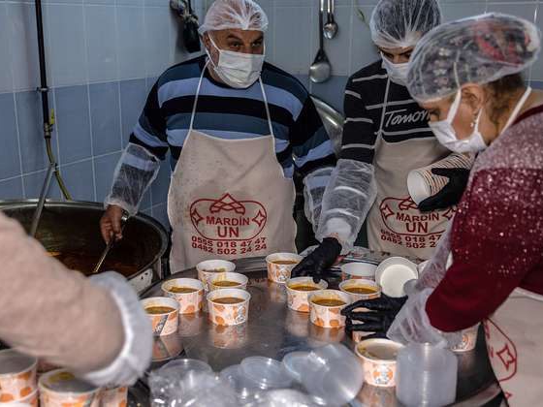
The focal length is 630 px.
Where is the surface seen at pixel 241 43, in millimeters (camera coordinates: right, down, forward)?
(-109, -592, 2331)

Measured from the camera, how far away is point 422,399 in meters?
1.31

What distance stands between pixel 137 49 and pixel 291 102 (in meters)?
1.22

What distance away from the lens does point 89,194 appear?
3.11m

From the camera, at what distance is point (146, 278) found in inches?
66.5

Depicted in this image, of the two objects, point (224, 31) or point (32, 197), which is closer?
point (224, 31)

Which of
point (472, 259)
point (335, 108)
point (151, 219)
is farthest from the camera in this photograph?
point (335, 108)

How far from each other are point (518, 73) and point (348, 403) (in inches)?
30.8

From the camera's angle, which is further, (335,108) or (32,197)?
(335,108)

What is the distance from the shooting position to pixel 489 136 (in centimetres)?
140

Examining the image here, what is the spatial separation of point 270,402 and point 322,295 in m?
0.51

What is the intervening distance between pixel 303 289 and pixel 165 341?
443 millimetres

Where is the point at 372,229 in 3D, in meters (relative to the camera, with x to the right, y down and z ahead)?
(0.42, 0.11, 2.65)

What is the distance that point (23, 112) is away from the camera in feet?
8.70

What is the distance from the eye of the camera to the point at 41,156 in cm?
277

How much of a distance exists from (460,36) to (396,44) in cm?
87

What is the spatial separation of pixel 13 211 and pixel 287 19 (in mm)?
2220

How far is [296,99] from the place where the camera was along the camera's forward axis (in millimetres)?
2437

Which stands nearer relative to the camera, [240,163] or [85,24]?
[240,163]

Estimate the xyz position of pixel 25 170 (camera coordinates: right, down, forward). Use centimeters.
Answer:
(-107, -15, 270)

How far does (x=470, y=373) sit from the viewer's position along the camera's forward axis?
145 cm

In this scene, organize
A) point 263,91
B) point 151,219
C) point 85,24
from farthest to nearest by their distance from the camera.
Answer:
point 85,24
point 263,91
point 151,219

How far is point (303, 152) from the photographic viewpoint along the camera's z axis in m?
2.48
